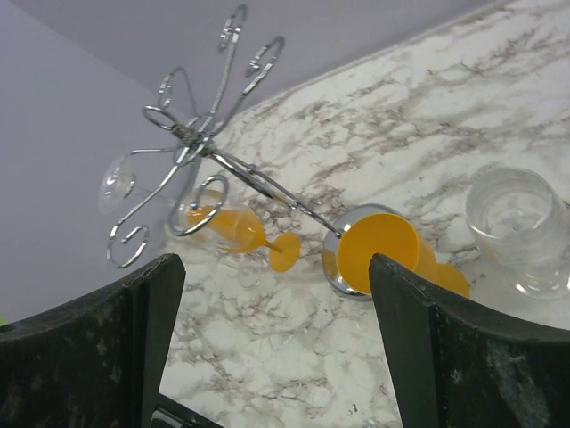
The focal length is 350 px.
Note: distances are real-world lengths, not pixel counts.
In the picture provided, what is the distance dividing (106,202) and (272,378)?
0.369m

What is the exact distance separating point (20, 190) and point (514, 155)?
0.891 m

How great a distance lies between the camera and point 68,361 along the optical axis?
2.85 inches

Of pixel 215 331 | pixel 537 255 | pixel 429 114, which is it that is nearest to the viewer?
pixel 537 255

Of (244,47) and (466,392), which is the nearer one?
(466,392)

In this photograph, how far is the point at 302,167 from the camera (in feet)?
2.289

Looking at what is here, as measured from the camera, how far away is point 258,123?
0.872m

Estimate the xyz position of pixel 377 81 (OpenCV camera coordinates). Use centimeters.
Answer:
(16.8, -25.4, 65.4)

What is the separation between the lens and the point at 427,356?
0.283ft

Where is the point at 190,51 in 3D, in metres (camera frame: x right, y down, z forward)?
(-0.223, -0.377, 0.792)

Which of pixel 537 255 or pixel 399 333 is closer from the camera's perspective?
pixel 399 333

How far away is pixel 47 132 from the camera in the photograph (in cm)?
76.7

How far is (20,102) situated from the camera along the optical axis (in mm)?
735

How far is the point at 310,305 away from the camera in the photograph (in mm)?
556

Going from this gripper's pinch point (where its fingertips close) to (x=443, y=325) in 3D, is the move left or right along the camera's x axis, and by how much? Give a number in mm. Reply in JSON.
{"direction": "right", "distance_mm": 41}

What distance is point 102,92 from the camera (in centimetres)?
86.5

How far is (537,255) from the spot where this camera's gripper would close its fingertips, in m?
0.227

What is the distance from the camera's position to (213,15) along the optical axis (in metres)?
0.688

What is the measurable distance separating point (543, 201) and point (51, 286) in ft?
2.832

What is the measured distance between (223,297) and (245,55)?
52.6cm

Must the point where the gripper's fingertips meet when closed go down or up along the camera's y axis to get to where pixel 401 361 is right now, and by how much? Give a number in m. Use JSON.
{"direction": "down", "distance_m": 0.025}

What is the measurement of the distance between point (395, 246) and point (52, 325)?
1.014ft

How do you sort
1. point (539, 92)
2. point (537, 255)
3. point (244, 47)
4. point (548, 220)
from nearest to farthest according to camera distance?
point (548, 220) → point (537, 255) → point (539, 92) → point (244, 47)

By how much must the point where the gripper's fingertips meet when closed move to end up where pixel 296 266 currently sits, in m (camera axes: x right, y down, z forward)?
(0.020, 0.066, 0.458)

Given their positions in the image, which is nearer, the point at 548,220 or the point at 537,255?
the point at 548,220

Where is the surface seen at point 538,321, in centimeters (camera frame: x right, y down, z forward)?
(26.0, 10.9, 35.8)

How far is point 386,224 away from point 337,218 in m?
0.245
